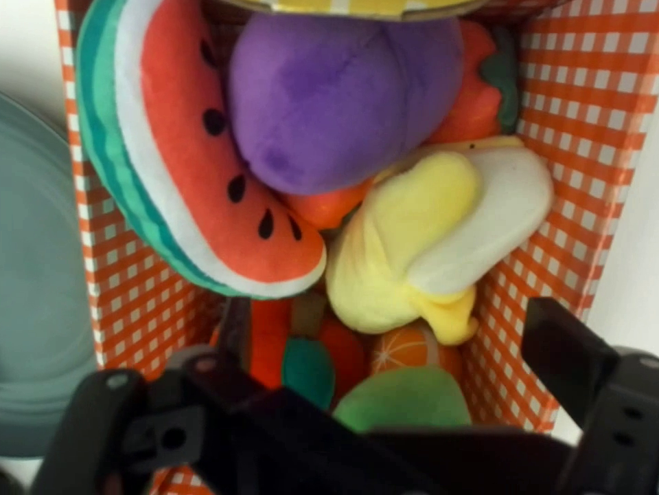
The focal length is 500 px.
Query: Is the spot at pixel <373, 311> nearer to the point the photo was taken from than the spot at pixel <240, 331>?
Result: no
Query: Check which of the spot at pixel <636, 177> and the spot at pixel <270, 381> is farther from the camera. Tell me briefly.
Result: Probably the spot at pixel <636, 177>.
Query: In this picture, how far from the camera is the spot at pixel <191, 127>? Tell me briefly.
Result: I'd estimate 14.5 centimetres.
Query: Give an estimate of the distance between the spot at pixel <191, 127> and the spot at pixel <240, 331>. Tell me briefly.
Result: About 6.1 centimetres apart.
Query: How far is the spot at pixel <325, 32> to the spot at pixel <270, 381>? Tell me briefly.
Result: Straight line: 14.7 centimetres.
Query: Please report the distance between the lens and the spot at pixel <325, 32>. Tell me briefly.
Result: Its depth is about 13.8 centimetres.
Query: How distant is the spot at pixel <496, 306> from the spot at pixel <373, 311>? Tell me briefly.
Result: ~5.3 centimetres
